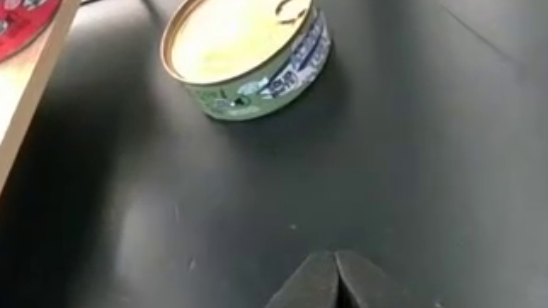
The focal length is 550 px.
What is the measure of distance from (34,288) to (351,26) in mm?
211

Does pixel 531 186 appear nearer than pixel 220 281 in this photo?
Yes

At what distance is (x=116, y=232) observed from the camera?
10.91 inches

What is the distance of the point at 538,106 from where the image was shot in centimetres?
21.9

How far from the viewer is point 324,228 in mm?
228

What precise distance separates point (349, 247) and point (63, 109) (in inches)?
8.99

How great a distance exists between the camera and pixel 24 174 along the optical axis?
0.338 meters

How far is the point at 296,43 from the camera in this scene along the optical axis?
0.259 meters

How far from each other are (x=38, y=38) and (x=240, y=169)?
165 mm

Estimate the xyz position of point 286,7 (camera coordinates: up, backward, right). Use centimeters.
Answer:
(7.1, -27.3, 0.6)

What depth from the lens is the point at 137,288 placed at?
0.252 meters

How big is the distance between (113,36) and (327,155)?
0.209 meters

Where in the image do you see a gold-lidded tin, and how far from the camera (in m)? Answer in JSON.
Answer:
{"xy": [242, 43], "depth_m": 0.271}

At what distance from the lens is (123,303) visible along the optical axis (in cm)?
25.0

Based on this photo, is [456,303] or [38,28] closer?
[456,303]

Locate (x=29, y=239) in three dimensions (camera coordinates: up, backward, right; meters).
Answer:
(-0.047, -0.302, -0.134)

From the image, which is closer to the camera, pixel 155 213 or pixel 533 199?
pixel 533 199

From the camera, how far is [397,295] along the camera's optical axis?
0.082 m
